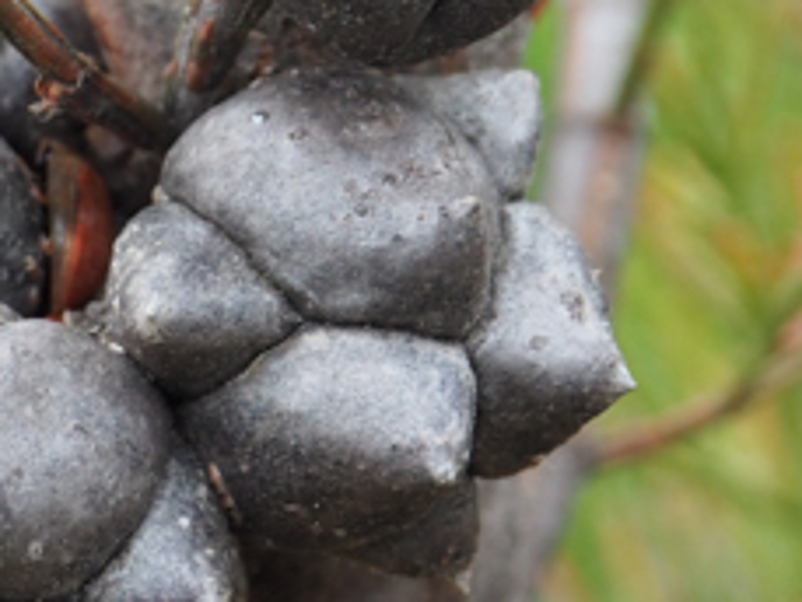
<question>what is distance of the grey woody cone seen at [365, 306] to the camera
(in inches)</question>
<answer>around 6.0 in</answer>
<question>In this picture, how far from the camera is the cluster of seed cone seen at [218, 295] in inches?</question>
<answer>around 6.0 in</answer>
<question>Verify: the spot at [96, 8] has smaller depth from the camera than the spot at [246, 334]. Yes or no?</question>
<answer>no</answer>
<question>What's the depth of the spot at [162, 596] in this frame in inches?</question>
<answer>around 6.1 in</answer>
